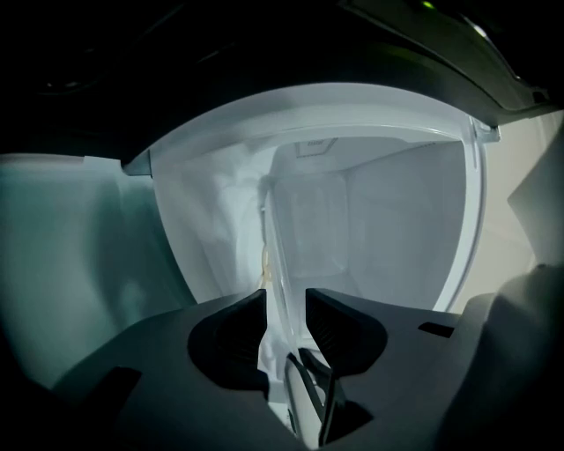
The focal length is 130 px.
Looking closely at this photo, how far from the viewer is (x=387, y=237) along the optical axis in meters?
0.183

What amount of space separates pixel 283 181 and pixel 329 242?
0.632ft

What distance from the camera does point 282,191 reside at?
31.5 cm

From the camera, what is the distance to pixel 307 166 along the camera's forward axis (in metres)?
0.256

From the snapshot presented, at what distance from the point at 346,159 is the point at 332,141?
72 millimetres

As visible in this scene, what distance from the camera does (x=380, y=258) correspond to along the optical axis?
0.203 metres

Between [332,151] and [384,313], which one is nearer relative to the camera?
[384,313]

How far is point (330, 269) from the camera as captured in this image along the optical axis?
0.353m

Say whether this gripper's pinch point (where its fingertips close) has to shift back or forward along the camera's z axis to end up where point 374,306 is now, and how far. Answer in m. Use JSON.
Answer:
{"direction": "back", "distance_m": 0.063}

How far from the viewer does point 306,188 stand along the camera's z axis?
30.6 centimetres

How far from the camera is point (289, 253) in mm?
356

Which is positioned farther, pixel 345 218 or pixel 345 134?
pixel 345 218

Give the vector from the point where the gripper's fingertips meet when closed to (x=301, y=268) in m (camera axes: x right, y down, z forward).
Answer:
(0.040, 0.076, 0.254)

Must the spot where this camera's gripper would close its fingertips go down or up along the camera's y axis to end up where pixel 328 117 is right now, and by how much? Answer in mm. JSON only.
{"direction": "up", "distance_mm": 99}

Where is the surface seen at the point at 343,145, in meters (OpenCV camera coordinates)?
(0.081, -0.106, 0.160)

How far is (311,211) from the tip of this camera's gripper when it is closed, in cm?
23.2

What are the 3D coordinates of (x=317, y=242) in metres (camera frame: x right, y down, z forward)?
(0.086, 0.052, 0.340)

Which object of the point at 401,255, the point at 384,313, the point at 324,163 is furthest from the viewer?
the point at 324,163

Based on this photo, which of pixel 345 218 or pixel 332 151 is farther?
pixel 345 218

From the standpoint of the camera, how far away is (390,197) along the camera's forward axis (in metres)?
0.161

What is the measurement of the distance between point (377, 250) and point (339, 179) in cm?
17.4

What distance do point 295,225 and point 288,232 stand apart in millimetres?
26

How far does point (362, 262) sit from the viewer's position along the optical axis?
265mm

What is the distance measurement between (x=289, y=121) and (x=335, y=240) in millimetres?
322

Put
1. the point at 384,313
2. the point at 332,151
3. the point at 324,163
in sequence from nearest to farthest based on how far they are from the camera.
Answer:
the point at 384,313 → the point at 332,151 → the point at 324,163

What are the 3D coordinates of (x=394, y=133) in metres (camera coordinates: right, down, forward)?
(0.059, -0.048, 0.052)

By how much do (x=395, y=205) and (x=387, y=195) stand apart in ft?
0.067
